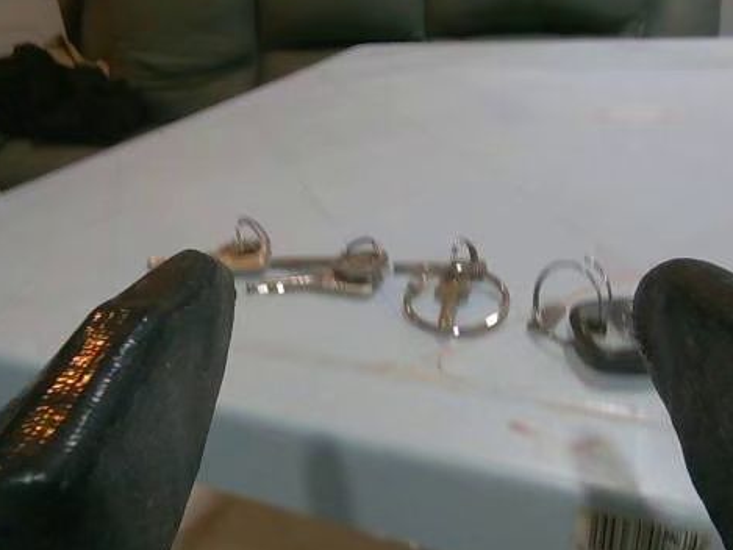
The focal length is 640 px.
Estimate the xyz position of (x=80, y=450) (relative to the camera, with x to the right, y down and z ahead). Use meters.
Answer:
(-0.026, 0.016, 0.060)

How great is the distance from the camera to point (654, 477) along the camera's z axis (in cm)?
17.2

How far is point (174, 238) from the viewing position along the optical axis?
33.0 cm

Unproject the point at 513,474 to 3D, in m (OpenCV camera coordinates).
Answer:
(0.041, 0.055, 0.177)

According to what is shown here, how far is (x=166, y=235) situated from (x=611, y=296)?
0.22 metres

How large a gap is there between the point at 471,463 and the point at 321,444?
0.151ft

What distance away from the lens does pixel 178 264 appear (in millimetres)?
94

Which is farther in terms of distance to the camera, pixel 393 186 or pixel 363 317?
pixel 393 186

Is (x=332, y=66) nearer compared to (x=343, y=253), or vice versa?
(x=343, y=253)

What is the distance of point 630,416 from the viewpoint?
0.628ft

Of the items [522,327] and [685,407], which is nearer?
[685,407]

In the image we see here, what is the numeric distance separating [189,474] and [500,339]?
0.16 m

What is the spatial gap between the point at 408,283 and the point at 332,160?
0.20 metres

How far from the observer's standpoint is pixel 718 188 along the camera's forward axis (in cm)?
34.4

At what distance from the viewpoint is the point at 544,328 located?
23.3cm

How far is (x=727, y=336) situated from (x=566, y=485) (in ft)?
0.35

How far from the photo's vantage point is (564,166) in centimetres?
39.4

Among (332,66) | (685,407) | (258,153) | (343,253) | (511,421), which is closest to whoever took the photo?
(685,407)

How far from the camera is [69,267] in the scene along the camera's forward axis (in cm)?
30.9

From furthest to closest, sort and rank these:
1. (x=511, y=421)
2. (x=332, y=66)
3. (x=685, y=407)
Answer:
(x=332, y=66) → (x=511, y=421) → (x=685, y=407)

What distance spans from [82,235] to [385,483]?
0.24m

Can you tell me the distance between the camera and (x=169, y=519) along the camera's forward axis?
3.04 inches

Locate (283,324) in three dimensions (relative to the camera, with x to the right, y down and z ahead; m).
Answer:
(-0.032, 0.019, 0.251)
